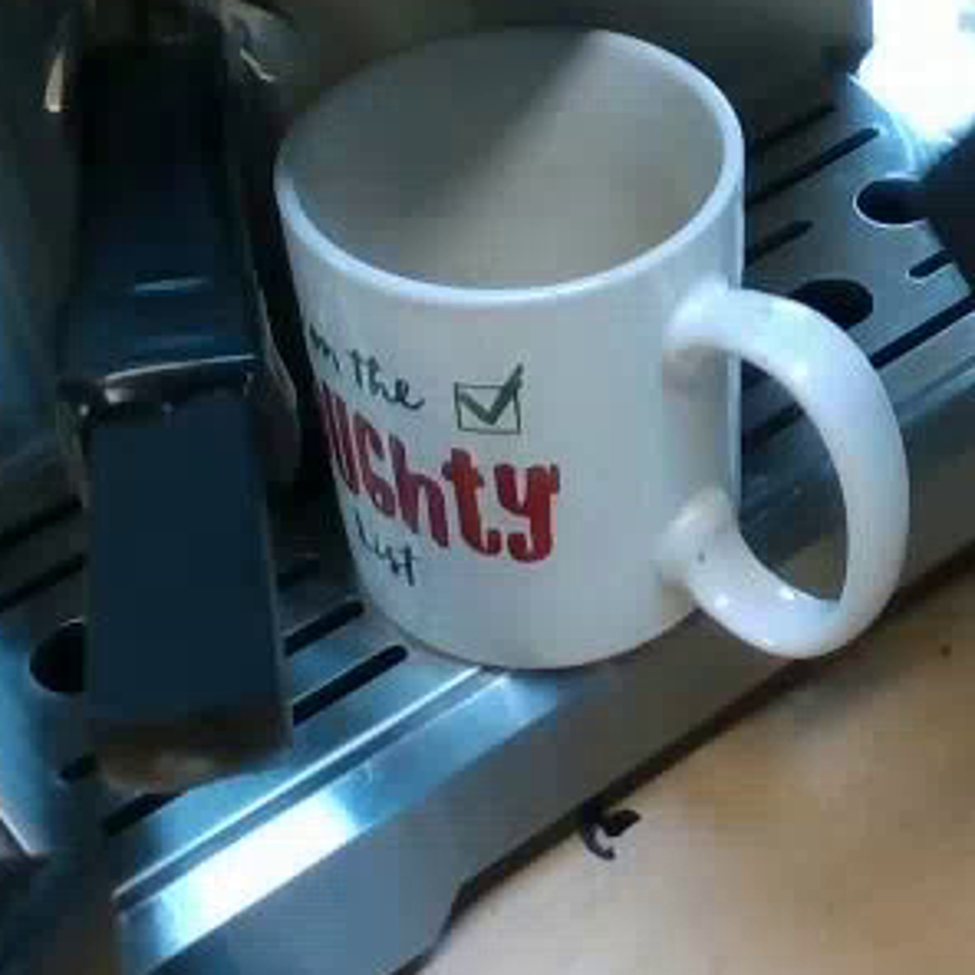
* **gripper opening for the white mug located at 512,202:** 9.0 cm
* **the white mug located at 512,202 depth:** 38.7 cm
